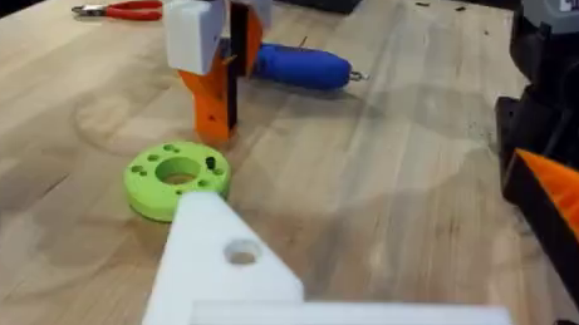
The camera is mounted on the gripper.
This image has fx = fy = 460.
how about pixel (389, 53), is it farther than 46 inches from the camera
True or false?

false

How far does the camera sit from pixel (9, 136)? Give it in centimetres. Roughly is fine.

45 centimetres

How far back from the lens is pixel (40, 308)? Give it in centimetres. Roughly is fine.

31 centimetres

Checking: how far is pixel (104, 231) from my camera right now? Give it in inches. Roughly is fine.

14 inches

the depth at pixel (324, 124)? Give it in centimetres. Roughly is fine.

51 centimetres

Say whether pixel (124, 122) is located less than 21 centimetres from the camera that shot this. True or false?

false

